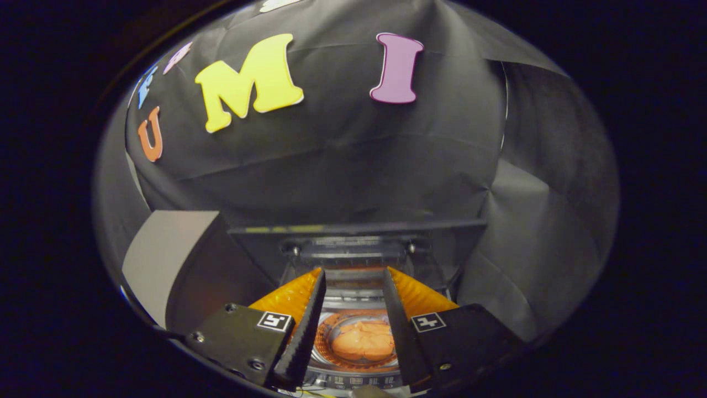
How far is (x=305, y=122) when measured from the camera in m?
0.448

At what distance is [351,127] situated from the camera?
48.0cm

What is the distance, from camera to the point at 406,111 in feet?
1.490

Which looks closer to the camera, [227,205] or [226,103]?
[226,103]

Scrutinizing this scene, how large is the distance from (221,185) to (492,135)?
994 millimetres

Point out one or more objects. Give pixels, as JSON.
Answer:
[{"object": "orange garment", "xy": [362, 340]}, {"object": "grey slanted panel", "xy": [165, 257]}, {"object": "control strip", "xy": [353, 380]}]

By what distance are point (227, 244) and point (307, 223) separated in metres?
0.462

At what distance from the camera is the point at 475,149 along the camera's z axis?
1.486 ft

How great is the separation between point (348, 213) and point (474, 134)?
566 mm

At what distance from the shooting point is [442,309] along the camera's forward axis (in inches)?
2.89

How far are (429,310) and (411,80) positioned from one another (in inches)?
22.33

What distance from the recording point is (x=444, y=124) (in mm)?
454

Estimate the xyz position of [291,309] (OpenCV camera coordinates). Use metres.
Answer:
(-0.038, 0.071, 0.078)

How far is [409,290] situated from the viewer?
0.104 meters

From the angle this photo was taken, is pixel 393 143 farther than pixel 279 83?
Yes

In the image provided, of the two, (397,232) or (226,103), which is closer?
(397,232)

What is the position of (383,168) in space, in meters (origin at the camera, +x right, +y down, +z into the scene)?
(0.084, -0.123, 0.584)

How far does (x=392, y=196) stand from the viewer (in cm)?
66.3
